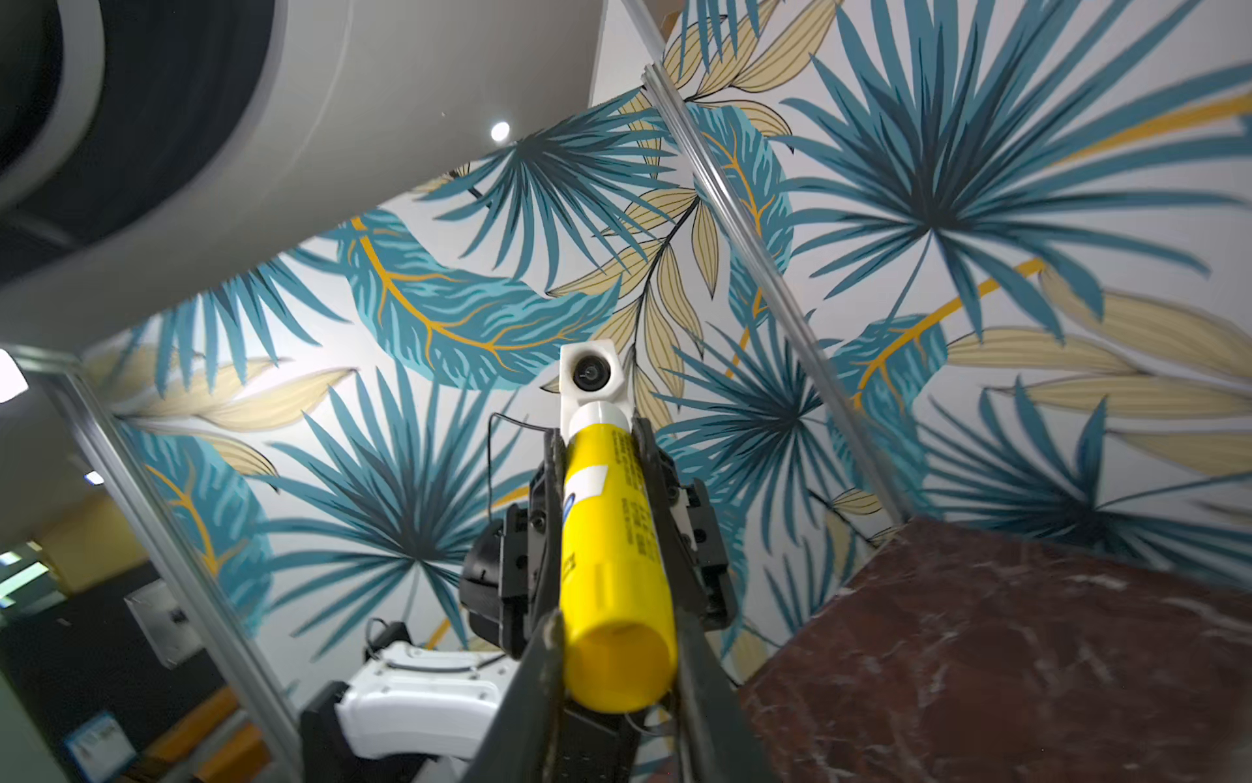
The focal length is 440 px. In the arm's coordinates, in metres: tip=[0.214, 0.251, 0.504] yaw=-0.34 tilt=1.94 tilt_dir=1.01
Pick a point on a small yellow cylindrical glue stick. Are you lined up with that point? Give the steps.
Small yellow cylindrical glue stick: at (615, 588)
Spot straight below the gripper: (618, 636)
Error right in the picture ≈ 0.005 m
Error up in the picture ≈ -0.007 m, after correcting for the viewing angle (in raw pixels, the point is above the landing spot)
Picture right, in the arm's axes = (cos(yaw), sin(yaw)) = (cos(-0.34), sin(-0.34)) = (0.943, -0.333)
Picture up, in the arm's axes = (-sin(yaw), cos(yaw)) = (0.333, 0.943)
Move = error right × picture right + error up × picture up = 0.005 × (0.943, -0.333) + (-0.007) × (0.333, 0.943) = (0.002, -0.008) m
New position = tip + move = (0.214, 0.251) + (0.002, -0.008) = (0.216, 0.243) m
Length of the move = √(0.002² + (-0.008)²) = 0.008 m
Lined up (within 0.02 m)? 0.008 < 0.02, so yes
